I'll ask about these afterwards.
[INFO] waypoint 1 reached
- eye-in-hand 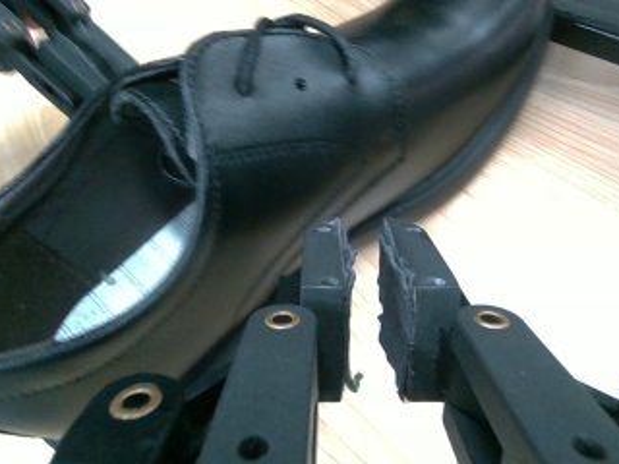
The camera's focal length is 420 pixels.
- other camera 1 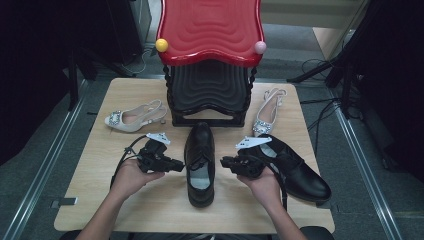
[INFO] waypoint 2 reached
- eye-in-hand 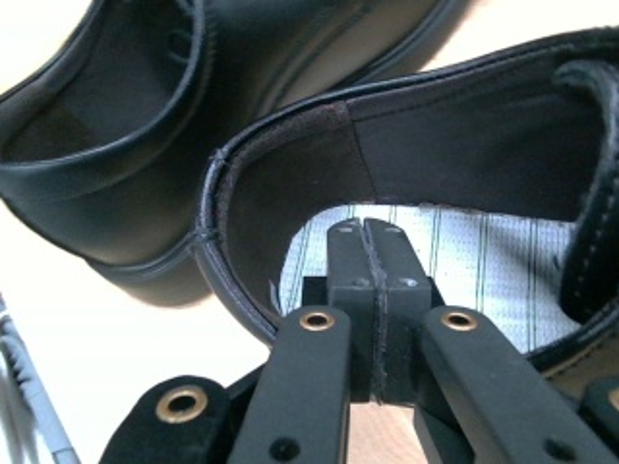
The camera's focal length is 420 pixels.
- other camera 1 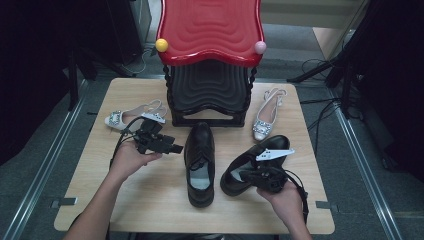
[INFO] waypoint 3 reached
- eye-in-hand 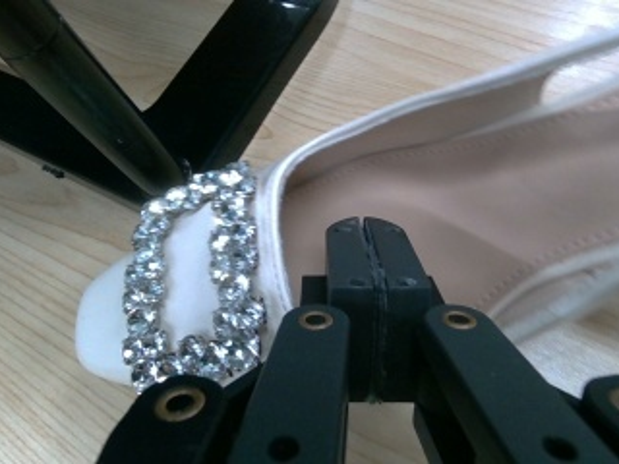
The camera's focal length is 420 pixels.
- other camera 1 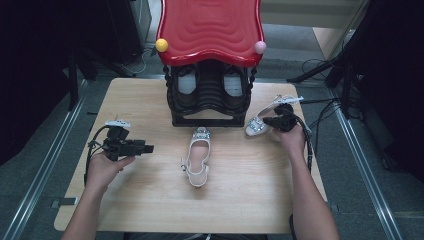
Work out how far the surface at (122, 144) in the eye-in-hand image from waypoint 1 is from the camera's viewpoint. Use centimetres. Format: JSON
{"estimate_cm": 16.1}
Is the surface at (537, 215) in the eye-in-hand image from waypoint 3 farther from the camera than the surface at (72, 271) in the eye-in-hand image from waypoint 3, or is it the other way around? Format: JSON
{"estimate": "surface at (72, 271) in the eye-in-hand image from waypoint 3"}
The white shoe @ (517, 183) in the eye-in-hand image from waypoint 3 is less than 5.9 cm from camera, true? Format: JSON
{"estimate": false}
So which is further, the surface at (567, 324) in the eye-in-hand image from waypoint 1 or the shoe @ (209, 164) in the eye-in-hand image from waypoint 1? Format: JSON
{"estimate": "surface at (567, 324) in the eye-in-hand image from waypoint 1"}
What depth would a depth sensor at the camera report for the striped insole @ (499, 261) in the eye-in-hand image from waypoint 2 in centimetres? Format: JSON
{"estimate_cm": 15.5}
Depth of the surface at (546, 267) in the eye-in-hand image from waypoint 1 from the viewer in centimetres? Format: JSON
{"estimate_cm": 16.3}
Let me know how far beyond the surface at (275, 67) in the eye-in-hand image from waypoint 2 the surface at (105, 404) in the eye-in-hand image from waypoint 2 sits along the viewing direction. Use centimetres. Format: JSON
{"estimate_cm": 4.7}
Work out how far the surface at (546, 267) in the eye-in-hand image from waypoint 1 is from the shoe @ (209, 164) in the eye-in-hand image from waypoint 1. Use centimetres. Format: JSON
{"estimate_cm": 13.6}
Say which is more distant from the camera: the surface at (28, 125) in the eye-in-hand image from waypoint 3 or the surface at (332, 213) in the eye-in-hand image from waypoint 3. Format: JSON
{"estimate": "surface at (28, 125) in the eye-in-hand image from waypoint 3"}
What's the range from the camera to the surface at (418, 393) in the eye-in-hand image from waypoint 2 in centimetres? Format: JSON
{"estimate_cm": 7.5}
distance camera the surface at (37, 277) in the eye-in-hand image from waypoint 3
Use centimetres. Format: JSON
{"estimate_cm": 16.1}
